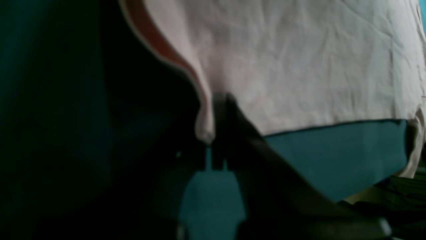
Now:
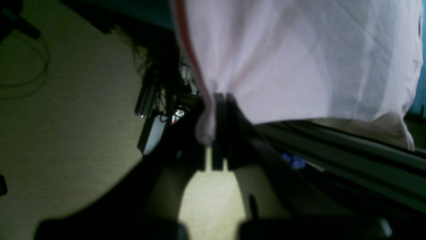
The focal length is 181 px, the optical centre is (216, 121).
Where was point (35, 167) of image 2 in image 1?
out of view
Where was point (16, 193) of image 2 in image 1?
out of view
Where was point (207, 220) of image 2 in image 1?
out of view
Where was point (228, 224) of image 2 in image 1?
out of view
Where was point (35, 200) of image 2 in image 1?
out of view
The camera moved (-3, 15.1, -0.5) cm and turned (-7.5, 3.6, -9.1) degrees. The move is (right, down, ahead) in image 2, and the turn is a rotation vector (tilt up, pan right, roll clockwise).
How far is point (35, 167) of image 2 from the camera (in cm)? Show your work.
Match in image 1: out of view, so can't triangulate
Estimated depth ≈ 69.7 cm
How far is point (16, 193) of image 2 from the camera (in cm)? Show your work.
Match in image 1: out of view, so can't triangulate
Estimated depth ≈ 68.3 cm
